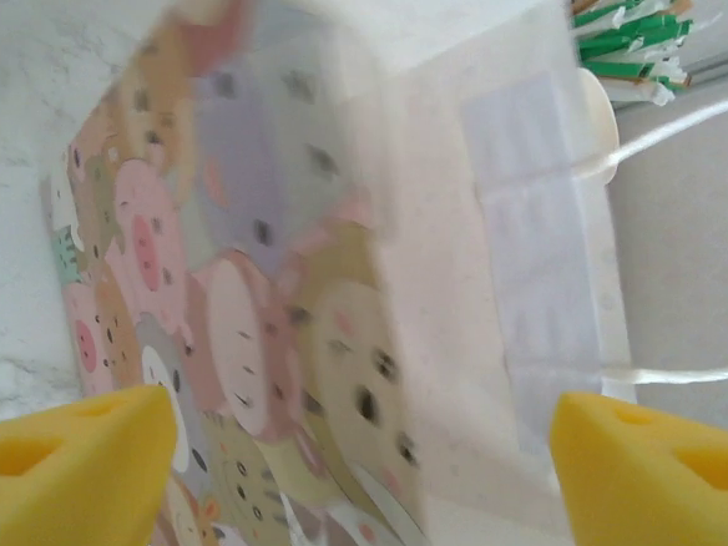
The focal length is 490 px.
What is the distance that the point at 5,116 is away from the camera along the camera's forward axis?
274 millimetres

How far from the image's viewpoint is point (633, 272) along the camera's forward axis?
833mm

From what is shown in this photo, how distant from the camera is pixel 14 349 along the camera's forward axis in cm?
26.9

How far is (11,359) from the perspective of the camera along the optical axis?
26.8cm

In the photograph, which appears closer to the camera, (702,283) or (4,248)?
(4,248)

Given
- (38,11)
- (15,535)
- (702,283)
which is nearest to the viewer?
(15,535)

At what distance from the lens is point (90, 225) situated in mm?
210

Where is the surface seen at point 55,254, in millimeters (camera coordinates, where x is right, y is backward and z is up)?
(-181, -280, 11)

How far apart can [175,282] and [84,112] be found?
0.715 ft

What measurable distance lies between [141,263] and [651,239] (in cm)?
86.6

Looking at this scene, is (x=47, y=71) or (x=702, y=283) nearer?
(x=47, y=71)

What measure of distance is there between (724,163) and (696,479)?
90.0 centimetres

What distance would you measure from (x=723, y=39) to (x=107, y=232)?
92.6 cm

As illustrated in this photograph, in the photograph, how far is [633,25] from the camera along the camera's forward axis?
379 mm

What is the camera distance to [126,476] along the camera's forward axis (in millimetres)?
78

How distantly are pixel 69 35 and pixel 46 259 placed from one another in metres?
0.144

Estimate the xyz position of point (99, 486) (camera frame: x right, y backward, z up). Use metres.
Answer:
(-0.039, -0.070, -0.031)

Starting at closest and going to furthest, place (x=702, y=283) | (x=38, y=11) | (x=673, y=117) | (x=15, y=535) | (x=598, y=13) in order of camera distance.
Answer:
(x=15, y=535)
(x=38, y=11)
(x=598, y=13)
(x=702, y=283)
(x=673, y=117)

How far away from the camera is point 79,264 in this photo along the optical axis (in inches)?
9.45

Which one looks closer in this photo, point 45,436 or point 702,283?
point 45,436

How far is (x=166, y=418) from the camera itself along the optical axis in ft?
0.304

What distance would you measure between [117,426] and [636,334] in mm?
886

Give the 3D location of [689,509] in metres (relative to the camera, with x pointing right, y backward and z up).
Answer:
(0.038, -0.057, -0.028)
